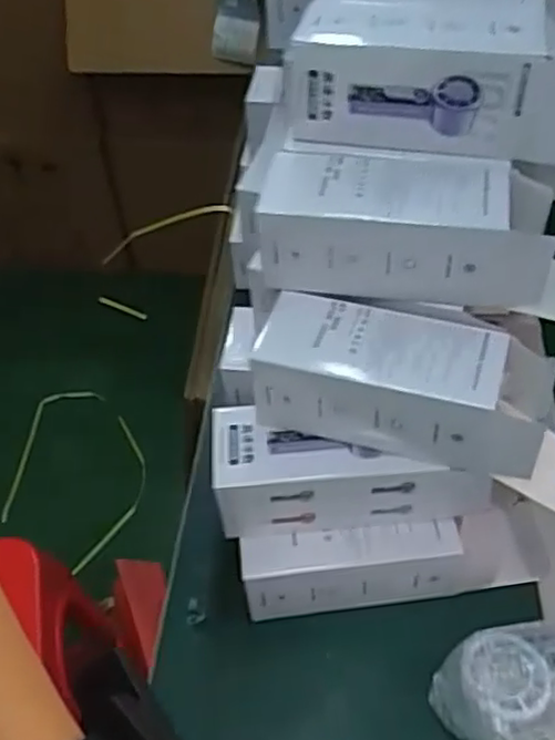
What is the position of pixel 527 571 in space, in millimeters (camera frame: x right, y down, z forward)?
(199, 159, 600)

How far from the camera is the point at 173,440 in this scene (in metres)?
1.671

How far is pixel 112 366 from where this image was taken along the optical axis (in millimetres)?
1780

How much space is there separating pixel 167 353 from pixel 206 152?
1.633 feet

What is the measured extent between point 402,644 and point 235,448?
0.209m

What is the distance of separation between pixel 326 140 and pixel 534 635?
373 mm

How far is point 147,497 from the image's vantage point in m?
1.619

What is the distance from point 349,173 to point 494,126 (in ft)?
0.329

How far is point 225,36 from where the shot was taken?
55.39 inches

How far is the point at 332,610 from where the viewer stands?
60.0 centimetres

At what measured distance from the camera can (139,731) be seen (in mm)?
352

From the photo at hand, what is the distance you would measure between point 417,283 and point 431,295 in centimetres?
1.4

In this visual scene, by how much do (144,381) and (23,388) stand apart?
0.946 feet

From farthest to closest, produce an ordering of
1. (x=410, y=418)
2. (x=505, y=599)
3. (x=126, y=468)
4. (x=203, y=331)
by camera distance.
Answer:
(x=126, y=468), (x=203, y=331), (x=505, y=599), (x=410, y=418)

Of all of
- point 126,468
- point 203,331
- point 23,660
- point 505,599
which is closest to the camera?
point 23,660

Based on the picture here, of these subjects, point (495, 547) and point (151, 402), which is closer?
point (495, 547)

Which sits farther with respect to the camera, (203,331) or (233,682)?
(203,331)

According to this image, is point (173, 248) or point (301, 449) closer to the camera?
point (301, 449)

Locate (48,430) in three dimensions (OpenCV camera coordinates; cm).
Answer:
(-52.4, 13.8, 172.0)

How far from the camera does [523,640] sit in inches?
19.87

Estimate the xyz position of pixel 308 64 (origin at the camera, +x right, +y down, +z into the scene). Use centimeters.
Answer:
(2.1, -20.3, 49.8)

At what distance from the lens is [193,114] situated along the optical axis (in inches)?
66.94

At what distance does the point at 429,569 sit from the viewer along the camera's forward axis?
558mm
